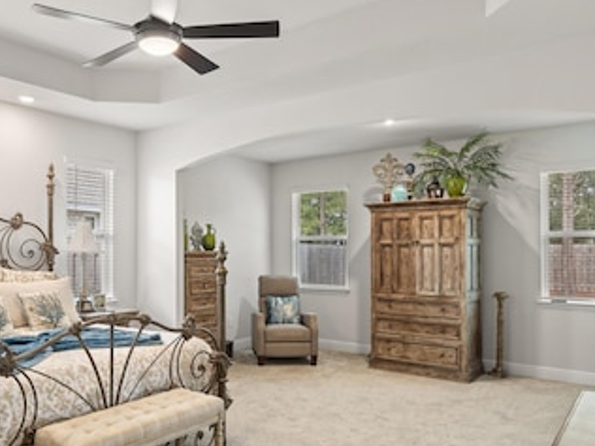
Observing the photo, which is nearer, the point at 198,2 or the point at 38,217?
the point at 198,2

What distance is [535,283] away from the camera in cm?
636

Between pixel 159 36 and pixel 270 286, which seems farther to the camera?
pixel 270 286

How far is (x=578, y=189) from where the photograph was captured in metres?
6.23

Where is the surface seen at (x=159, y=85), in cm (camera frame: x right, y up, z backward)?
(-137, 133, -521)

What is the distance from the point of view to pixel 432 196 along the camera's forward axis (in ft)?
20.6

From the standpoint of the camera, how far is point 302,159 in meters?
7.85

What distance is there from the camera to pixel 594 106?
13.3ft

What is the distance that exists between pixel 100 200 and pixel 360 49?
3.25m

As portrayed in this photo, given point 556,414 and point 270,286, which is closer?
point 556,414

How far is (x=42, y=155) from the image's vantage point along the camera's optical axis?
16.9ft

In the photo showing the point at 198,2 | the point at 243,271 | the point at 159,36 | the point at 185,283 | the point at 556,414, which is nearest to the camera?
the point at 159,36

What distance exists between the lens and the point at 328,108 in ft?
16.8

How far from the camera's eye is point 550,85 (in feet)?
13.9

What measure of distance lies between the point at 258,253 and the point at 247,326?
1.08 metres

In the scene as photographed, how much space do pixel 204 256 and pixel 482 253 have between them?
10.5ft

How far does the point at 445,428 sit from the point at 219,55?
357cm

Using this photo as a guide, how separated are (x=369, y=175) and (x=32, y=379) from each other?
216 inches

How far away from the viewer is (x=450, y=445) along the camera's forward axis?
4.00 m

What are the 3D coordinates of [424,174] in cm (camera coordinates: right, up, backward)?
(137, 53, -643)

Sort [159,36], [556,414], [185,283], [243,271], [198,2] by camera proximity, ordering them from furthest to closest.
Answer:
[243,271]
[185,283]
[556,414]
[198,2]
[159,36]

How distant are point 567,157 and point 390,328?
2560 millimetres

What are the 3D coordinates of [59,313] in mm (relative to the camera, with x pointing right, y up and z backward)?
(-1865, -706, -3973)
